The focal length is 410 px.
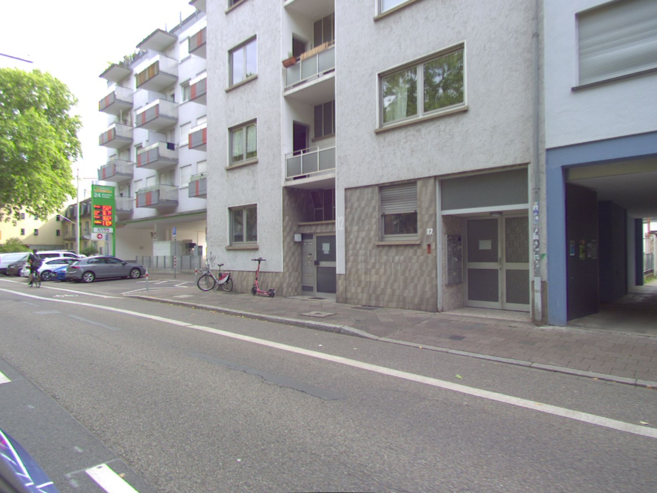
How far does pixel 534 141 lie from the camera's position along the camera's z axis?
8.00 metres

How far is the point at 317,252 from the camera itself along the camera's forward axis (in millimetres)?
13064

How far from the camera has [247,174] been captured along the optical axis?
14.4 meters

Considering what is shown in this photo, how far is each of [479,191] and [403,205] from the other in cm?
190

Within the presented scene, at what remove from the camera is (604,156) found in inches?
284

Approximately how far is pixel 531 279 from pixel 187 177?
78.3ft

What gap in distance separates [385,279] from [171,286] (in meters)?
13.2

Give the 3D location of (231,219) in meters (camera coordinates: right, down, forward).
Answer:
(-3.58, -0.96, 15.23)

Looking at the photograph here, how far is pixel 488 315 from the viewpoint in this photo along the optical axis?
8867mm

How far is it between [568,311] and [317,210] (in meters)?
8.48

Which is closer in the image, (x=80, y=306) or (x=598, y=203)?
(x=598, y=203)

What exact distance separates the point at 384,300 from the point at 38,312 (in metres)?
9.32

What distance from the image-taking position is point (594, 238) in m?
9.09

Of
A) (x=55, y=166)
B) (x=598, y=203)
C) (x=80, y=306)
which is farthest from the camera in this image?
(x=55, y=166)

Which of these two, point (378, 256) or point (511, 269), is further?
point (378, 256)

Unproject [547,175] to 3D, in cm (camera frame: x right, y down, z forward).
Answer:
(422, -133, 781)

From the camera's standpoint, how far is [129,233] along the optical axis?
126ft

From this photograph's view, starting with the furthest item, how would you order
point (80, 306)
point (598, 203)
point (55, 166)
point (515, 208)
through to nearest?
1. point (55, 166)
2. point (80, 306)
3. point (598, 203)
4. point (515, 208)

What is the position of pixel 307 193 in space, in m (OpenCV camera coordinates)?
(-0.70, -1.73, 13.79)

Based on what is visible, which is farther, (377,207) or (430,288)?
(377,207)

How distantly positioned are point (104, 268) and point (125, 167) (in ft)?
39.2

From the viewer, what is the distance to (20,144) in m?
51.8

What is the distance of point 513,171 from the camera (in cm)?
849
